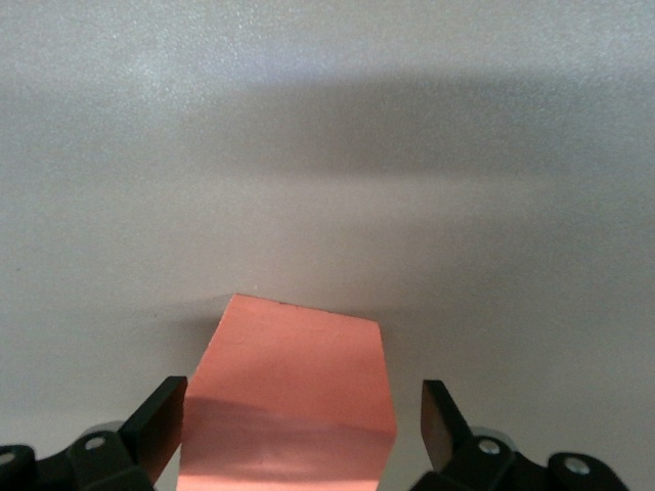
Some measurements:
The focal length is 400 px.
You're looking through the wrist camera. How would you move to aim straight at the orange-red cube? Give it in cm.
Left: 0cm; up: 2cm.
How far off is the orange-red cube from whoever took this picture? Give it in cm.
~12cm.
